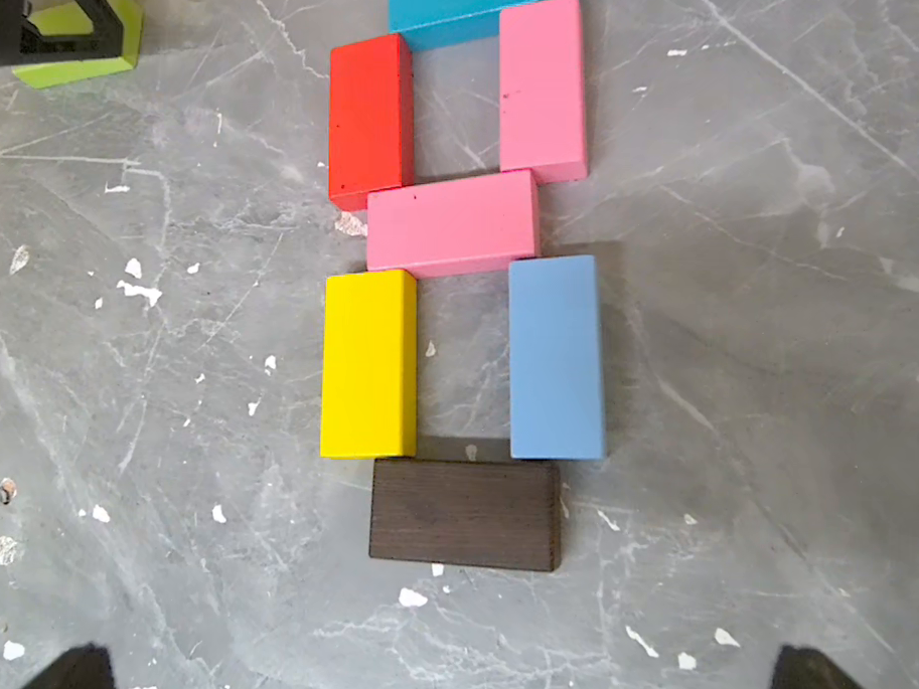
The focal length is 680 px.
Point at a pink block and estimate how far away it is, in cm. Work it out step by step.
Location: (442, 229)
Opposite edges: (368, 237), (537, 216)
Apparent span = sqrt((537 - 368)^2 + (237 - 216)^2) = 170 px
Real span: about 6.0 cm
Depth = focal length * real span / apparent span = 680 * 6.0 / 170 = 24.0 cm
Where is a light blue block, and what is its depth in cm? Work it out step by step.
Location: (550, 284)
Opposite edges: (509, 359), (600, 357)
Apparent span = sqrt((600 - 509)^2 + (359 - 357)^2) = 91 px
Real span: about 2.8 cm
Depth = focal length * real span / apparent span = 680 * 2.8 / 91 = 20.9 cm
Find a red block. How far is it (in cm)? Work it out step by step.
Location: (368, 162)
Opposite edges: (370, 39), (370, 192)
Apparent span = 192 - 39 = 153 px
Real span: about 5.7 cm
Depth = focal length * real span / apparent span = 680 * 5.7 / 153 = 25.3 cm
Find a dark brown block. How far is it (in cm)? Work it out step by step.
Location: (469, 514)
Opposite edges: (372, 507), (560, 517)
Apparent span = sqrt((560 - 372)^2 + (517 - 507)^2) = 188 px
Real span: about 5.9 cm
Depth = focal length * real span / apparent span = 680 * 5.9 / 188 = 21.3 cm
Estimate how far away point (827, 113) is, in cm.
22.0
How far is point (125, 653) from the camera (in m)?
0.250
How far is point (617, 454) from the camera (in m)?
0.216
